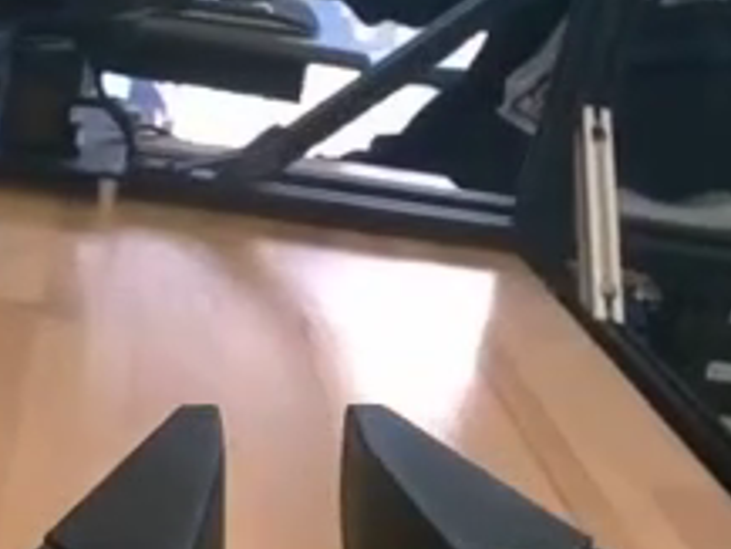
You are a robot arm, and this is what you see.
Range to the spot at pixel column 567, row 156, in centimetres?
76.7 cm.
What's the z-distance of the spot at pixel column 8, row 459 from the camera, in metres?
0.412 m.
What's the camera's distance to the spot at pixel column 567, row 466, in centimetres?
52.5 cm.
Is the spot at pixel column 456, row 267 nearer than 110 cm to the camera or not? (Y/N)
Y.
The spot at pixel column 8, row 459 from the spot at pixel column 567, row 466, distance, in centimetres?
25.6 cm.
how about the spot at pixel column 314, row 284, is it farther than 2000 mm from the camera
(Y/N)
N.
